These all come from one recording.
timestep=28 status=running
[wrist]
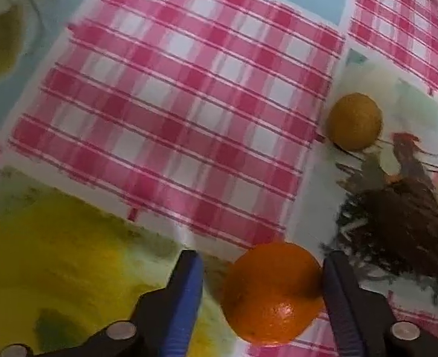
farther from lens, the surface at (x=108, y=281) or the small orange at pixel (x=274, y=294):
The surface at (x=108, y=281)
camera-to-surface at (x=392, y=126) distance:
17.8 cm
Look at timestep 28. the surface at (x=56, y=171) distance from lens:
13.7 cm
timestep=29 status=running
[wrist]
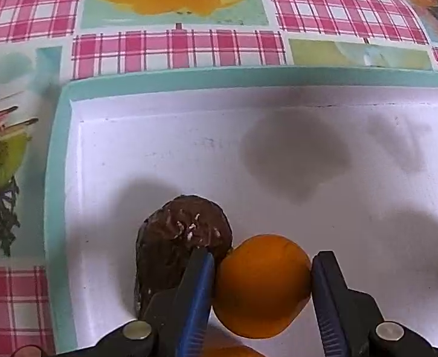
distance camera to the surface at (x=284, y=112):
19.2 cm
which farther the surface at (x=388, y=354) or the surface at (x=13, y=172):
The surface at (x=13, y=172)
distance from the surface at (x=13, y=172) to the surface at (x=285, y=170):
13.5 cm
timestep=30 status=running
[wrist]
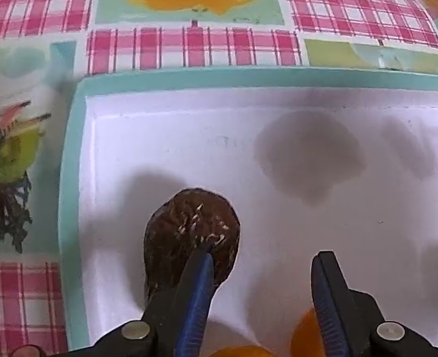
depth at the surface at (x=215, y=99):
17.8 cm
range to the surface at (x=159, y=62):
18.8 cm
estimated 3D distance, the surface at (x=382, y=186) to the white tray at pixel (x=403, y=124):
4.6 cm
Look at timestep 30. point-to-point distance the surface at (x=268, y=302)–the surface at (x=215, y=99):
9.8 cm
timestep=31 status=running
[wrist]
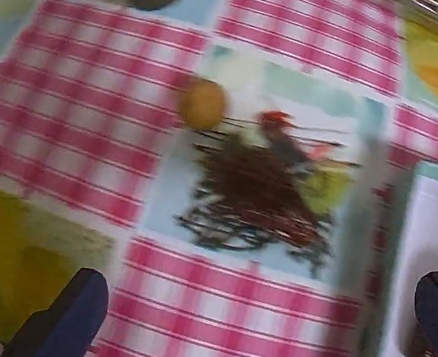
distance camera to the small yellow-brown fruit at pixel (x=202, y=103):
18.1 cm
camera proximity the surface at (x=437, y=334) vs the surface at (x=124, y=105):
The surface at (x=437, y=334)
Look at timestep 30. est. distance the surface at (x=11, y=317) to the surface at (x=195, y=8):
19.2 cm
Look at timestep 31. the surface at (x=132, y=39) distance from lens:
21.0 cm
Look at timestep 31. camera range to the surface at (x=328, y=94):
20.9 cm
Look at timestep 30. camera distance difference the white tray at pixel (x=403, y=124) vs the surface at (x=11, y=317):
6.1 cm
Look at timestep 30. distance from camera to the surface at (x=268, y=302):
15.6 cm
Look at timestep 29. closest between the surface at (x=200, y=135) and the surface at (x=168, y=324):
The surface at (x=168, y=324)
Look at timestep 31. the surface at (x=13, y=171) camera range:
18.0 cm
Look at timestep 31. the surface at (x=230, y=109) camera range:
20.2 cm
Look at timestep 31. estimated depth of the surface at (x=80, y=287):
9.5 cm
